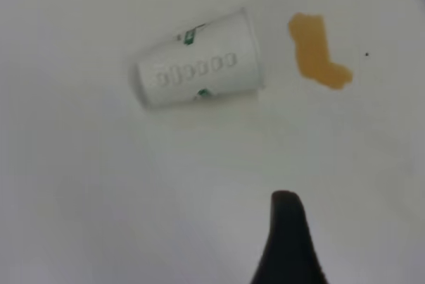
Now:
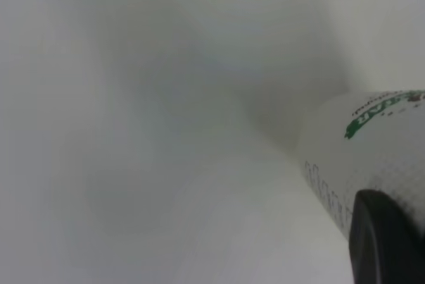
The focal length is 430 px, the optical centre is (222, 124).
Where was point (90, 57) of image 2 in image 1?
[114, 66]
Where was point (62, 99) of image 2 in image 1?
[99, 92]
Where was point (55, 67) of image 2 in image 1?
[94, 73]
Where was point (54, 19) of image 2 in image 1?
[94, 49]
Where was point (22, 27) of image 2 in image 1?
[77, 55]
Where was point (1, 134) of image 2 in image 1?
[63, 116]
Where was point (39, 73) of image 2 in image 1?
[86, 77]
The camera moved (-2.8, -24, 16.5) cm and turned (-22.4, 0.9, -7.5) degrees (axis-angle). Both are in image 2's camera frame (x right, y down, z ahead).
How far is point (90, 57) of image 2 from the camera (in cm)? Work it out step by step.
Match in image 1: (114, 66)
Lens distortion: small
Corrected for the turn = (114, 66) rotated by (22.4, -0.9, 7.5) degrees = (112, -143)
Disparity in y = -143 - 57 = -200 px
Pixels from centre = -143 - 124 = -267 px
Depth = (focal length · move down - pixels from centre · move ahead) / disparity = (430 · (-24) - (-267) · 16.5) / (-200) = (-10320 - (-4405.5)) / (-200) = -5914.5 / (-200) = 29.6 cm
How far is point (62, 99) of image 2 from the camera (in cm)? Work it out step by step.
Match in image 1: (99, 92)
Lens distortion: small
Corrected for the turn = (99, 92) rotated by (22.4, -0.9, 7.5) degrees = (94, -112)
Disparity in y = -112 - 99 = -211 px
Pixels from centre = -112 - 124 = -236 px
Depth = (focal length · move down - pixels from centre · move ahead) / disparity = (430 · (-24) - (-236) · 16.5) / (-211) = (-10320 - (-3894)) / (-211) = -6426 / (-211) = 30.5 cm
